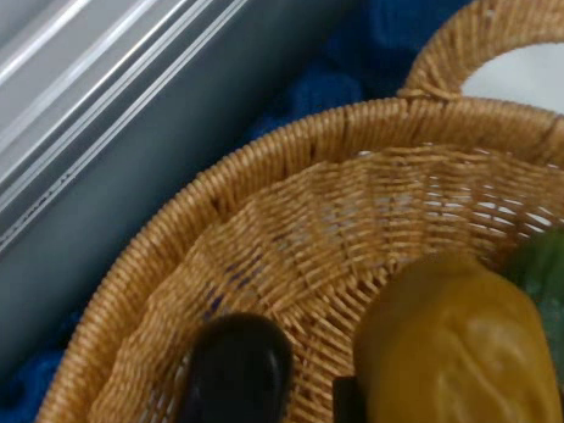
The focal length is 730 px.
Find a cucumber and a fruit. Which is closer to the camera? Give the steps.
Cucumber: pixel (553, 283), depth ~ 27.2 cm
Fruit: pixel (462, 391), depth ~ 14.7 cm
Comparison: 14.7 < 27.2
Closer: fruit
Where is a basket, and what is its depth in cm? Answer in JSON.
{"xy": [297, 246], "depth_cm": 28.1}
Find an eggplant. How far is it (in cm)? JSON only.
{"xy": [224, 382], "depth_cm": 24.7}
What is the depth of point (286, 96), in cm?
56.2
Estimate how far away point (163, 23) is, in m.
0.385
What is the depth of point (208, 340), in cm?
25.4
